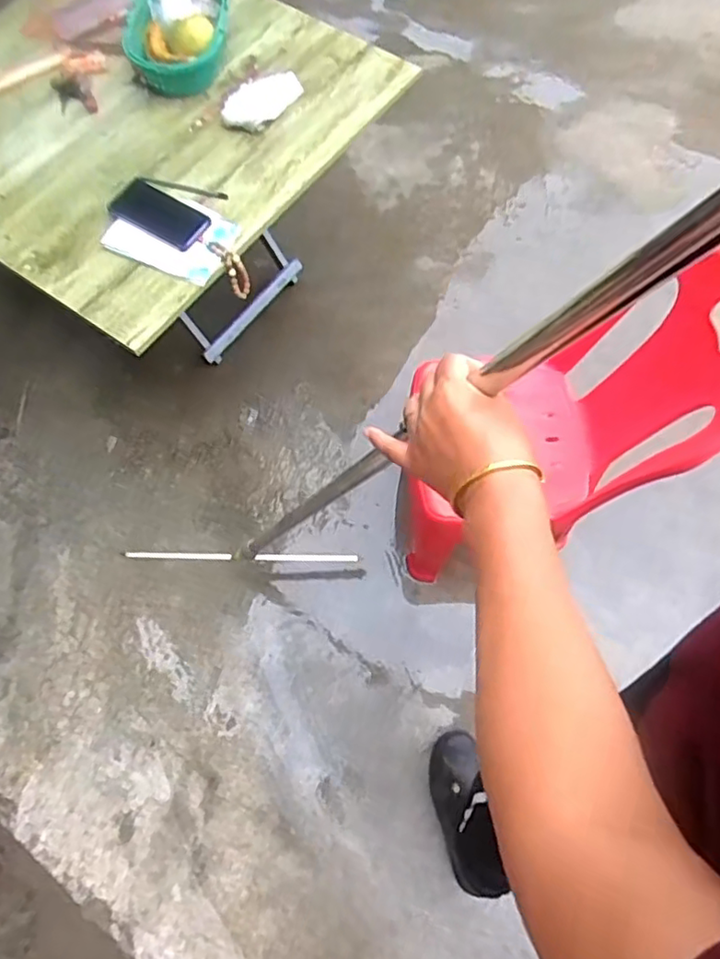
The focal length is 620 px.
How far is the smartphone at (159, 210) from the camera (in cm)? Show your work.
Edge pixels: (118, 194), (200, 239)
Actual size across the line of sight ≈ 15.7 cm
Apparent size = √((200 - 118)² + (239 - 194)²) = 94 px
Depth = focal length · actual size / apparent size = 620 · 15.7 / 94 = 103.6 cm
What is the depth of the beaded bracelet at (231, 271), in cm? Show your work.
Edge pixels: (213, 241), (246, 299)
Actual size across the line of sight ≈ 11.3 cm
Apparent size = √((246 - 213)² + (299 - 241)²) = 67 px
Depth = focal length · actual size / apparent size = 620 · 11.3 / 67 = 104.6 cm
